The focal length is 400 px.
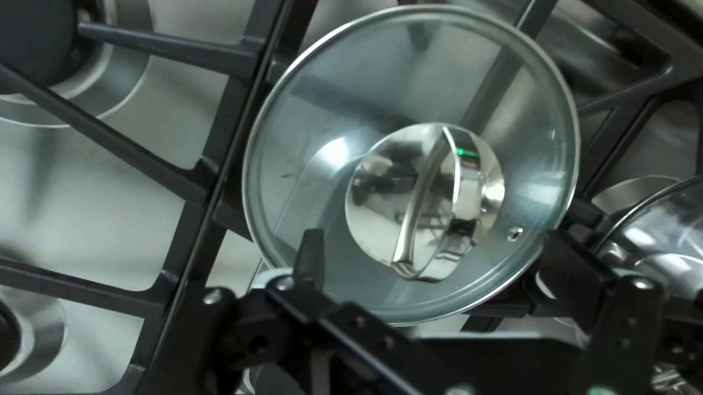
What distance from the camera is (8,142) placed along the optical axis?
25.5 cm

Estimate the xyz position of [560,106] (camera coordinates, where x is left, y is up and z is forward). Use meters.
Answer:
(-0.101, 0.046, 0.198)

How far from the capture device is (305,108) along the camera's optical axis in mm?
189

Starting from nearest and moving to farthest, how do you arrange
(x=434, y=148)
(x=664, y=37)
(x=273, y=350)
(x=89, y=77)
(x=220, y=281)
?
(x=273, y=350) < (x=434, y=148) < (x=664, y=37) < (x=89, y=77) < (x=220, y=281)

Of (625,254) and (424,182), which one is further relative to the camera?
(625,254)

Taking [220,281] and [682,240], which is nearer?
[682,240]

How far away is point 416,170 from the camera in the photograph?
7.17 inches

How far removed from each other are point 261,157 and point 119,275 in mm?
197

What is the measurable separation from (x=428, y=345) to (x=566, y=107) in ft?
0.522

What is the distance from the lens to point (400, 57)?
0.609ft

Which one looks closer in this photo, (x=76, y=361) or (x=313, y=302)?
(x=313, y=302)

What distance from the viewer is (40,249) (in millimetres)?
290

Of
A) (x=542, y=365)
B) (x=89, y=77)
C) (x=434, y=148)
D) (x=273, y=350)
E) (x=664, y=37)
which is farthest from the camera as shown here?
(x=89, y=77)

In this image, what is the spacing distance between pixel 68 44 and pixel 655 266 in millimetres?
337

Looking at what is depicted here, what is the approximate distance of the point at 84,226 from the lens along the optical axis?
0.288 m

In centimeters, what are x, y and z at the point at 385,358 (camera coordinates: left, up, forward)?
(-0.6, -3.2, 8.0)

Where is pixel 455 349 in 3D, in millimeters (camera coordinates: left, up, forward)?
(-23, -34, 91)

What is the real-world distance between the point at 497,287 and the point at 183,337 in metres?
0.181

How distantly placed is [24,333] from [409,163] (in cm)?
30.8

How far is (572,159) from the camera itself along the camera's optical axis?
205mm

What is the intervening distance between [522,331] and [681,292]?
130 millimetres

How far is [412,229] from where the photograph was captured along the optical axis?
185 mm

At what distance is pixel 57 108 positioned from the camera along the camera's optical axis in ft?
0.576
